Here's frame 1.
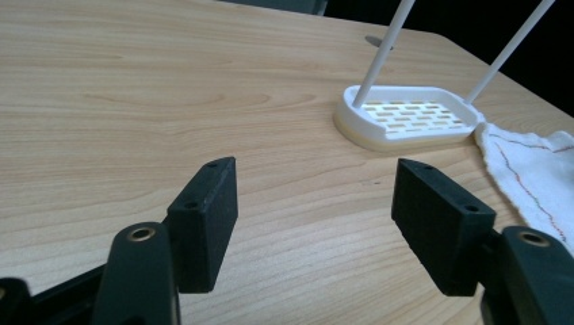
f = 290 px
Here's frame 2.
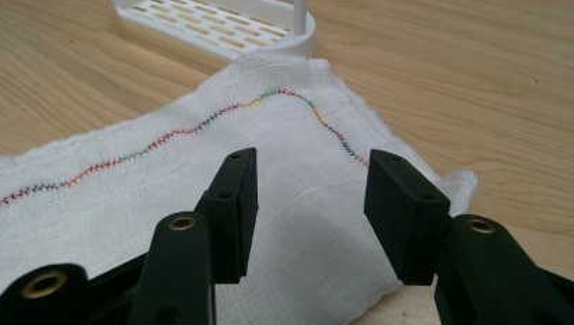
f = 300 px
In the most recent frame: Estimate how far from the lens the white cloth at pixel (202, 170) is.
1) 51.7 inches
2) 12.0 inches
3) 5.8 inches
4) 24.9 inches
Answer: 3
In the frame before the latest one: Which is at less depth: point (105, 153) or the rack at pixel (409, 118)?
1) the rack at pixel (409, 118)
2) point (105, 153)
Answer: 2
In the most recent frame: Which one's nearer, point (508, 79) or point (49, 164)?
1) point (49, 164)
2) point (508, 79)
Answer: 1
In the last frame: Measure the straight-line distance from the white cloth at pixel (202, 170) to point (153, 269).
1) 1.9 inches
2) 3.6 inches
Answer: 2
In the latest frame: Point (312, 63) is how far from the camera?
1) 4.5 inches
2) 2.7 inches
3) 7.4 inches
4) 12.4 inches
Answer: 3
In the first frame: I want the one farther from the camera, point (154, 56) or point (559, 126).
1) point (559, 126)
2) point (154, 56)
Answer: 1
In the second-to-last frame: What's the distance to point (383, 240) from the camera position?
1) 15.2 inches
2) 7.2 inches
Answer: 2
